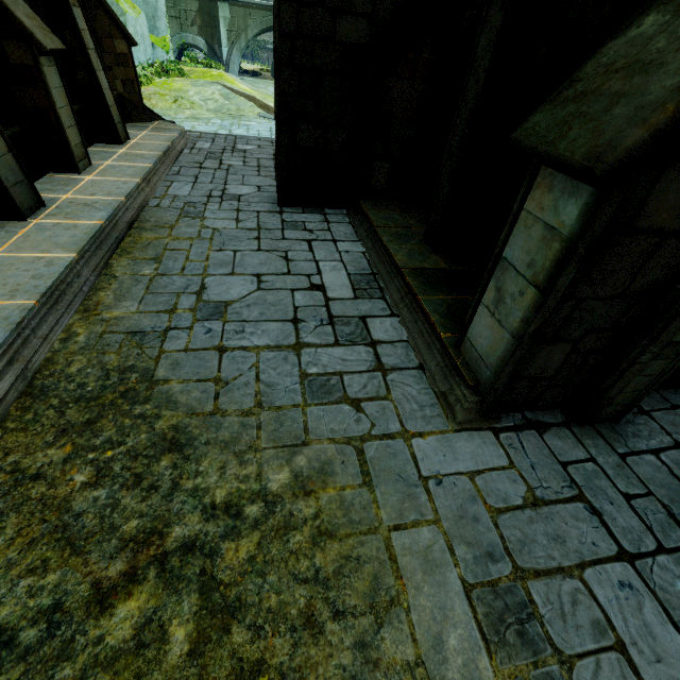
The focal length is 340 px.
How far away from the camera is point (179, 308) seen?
4.48m

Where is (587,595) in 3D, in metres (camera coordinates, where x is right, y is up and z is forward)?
(1.79, -1.85, 2.46)

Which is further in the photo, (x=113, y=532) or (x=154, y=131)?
(x=154, y=131)

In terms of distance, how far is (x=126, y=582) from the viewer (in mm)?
2234

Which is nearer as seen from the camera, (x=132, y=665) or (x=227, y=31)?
(x=132, y=665)

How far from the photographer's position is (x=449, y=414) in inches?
141

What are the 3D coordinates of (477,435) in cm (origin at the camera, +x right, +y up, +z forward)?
(139, -96, 344)

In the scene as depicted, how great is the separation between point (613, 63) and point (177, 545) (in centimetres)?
439

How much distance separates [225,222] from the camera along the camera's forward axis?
6.68 meters

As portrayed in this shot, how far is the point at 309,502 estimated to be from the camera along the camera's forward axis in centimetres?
276

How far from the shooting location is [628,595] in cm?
249

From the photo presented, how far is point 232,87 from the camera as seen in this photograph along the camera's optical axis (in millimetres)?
18234

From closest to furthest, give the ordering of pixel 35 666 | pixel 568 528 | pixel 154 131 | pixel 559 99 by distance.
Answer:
pixel 35 666
pixel 559 99
pixel 568 528
pixel 154 131

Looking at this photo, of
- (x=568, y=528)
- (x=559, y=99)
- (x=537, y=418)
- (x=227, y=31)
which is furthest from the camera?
(x=227, y=31)

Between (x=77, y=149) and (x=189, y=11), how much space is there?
29.6m

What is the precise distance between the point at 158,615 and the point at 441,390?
3031 mm

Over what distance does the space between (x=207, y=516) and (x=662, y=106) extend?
3863mm

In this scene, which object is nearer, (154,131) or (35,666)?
(35,666)

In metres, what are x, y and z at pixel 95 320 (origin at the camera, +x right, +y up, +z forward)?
(-2.99, 0.24, 4.15)

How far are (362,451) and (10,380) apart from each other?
3443 millimetres

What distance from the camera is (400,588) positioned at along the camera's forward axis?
238 centimetres

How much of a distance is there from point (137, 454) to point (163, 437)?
0.23m

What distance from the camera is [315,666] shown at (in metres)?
2.04
